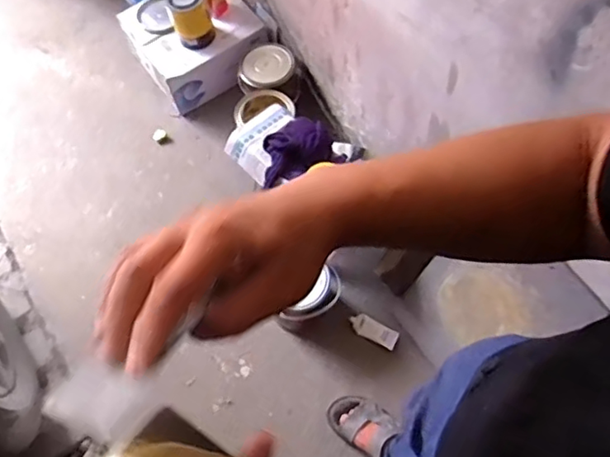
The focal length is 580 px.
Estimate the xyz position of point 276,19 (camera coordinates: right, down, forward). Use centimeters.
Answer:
(-7.9, -58.5, 163.5)

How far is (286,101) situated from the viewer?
160.0 centimetres

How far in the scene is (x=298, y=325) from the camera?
1415 mm

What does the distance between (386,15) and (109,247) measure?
0.91 metres

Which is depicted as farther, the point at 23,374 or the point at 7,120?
the point at 7,120

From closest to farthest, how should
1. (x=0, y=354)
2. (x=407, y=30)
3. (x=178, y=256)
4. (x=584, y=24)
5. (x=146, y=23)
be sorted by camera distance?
(x=178, y=256), (x=584, y=24), (x=407, y=30), (x=0, y=354), (x=146, y=23)

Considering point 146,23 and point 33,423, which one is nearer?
point 33,423

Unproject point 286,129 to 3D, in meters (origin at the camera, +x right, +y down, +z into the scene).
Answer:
(-0.044, -0.238, 1.401)

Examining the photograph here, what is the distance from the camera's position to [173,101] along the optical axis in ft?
5.66

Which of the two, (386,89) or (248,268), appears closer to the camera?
(248,268)

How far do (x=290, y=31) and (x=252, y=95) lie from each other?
20.4 cm

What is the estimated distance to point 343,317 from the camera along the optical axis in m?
1.44

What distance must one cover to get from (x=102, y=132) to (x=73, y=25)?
51.6 centimetres

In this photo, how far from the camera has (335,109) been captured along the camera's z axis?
163.3 centimetres

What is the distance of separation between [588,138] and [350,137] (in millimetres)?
1295

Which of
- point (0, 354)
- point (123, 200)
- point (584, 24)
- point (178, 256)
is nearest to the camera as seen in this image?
point (178, 256)

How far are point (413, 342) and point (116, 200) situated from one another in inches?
35.18

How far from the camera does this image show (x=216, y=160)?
5.477 ft

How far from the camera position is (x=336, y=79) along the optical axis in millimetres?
1521

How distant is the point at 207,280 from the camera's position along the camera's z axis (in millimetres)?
294

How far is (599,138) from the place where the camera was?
0.37m

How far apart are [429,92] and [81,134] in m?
1.05

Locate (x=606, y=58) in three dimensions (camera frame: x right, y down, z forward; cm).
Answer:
(38.3, -21.7, 74.8)
